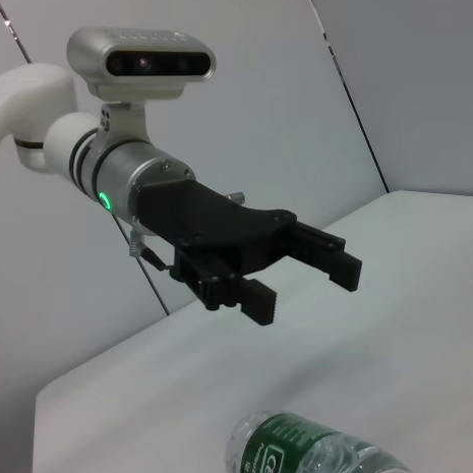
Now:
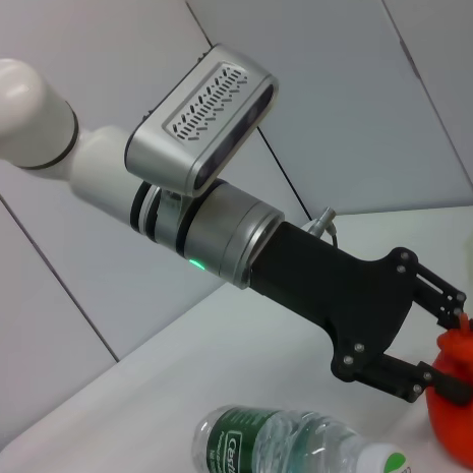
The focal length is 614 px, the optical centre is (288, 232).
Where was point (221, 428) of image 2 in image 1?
[261, 438]
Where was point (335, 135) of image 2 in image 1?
[431, 106]
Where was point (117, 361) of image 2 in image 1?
[166, 315]
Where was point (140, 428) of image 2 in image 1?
[179, 398]
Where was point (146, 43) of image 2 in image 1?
out of view
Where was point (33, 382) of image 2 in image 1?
[81, 325]
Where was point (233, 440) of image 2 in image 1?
[273, 458]
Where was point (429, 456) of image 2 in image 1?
out of view
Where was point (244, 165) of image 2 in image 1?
[325, 126]
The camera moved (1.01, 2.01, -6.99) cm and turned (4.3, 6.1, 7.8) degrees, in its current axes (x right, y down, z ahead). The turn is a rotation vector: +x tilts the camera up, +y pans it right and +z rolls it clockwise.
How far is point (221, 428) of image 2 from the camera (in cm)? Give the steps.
Same point in image 1: (261, 438)
Lens distortion: small
Corrected for the turn = (261, 438) rotated by (-4.3, -6.1, -7.8) degrees = (226, 499)
Shift in y = 499 - 428 = 71 px
Pixels from centre = 499 - 232 = 267 px
Depth = (focal length * move down - pixels from centre * move ahead) / shift = (614 * 2.01 - 267 * (-6.99)) / 71 = (1234.14 - (-1866.33)) / 71 = 3100.47 / 71 = 43.7 cm
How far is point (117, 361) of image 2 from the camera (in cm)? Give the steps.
Same point in image 1: (166, 315)
Lens distortion: small
Corrected for the turn = (166, 315) rotated by (-4.3, -6.1, -7.8) degrees = (110, 386)
Shift in y = 386 - 361 = 25 px
Pixels from centre = 386 - 232 = 154 px
Depth = (focal length * move down - pixels from centre * move ahead) / shift = (614 * 2.01 - 154 * (-6.99)) / 25 = (1234.14 - (-1076.46)) / 25 = 2310.6 / 25 = 92.4 cm
